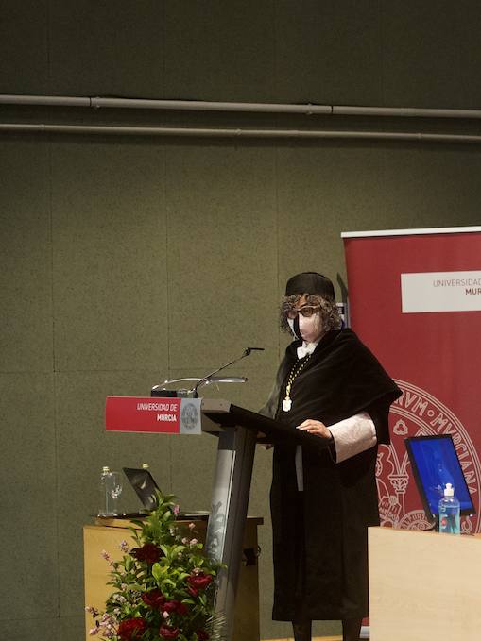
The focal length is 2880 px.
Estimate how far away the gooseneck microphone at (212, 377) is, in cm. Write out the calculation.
Edges: (151, 396), (264, 349)
Actual size across the view ≈ 42.1 cm
Size in pixels = sqrt((264 - 151)^2 + (396 - 349)^2) = 122 px
Depth = focal length * actual size / size in pixels = 2880 * 42.1 / 122 = 993.8 cm
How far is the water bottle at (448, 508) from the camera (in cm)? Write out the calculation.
Edges: (450, 482), (450, 534)
Actual size across the view ≈ 15.7 cm
Size in pixels = 534 - 482 = 52 px
Depth = focal length * actual size / size in pixels = 2880 * 15.7 / 52 = 869.5 cm
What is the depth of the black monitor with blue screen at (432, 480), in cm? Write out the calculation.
Edges: (407, 438), (433, 525)
Actual size across the view ≈ 30.6 cm
Size in pixels = sqrt((433 - 407)^2 + (525 - 438)^2) = 91 px
Depth = focal length * actual size / size in pixels = 2880 * 30.6 / 91 = 968.4 cm
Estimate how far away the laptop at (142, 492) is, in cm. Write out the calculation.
Edges: (129, 467), (150, 510)
Actual size across the view ≈ 18.7 cm
Size in pixels = sqrt((150 - 129)^2 + (510 - 467)^2) = 48 px
Depth = focal length * actual size / size in pixels = 2880 * 18.7 / 48 = 1122.0 cm
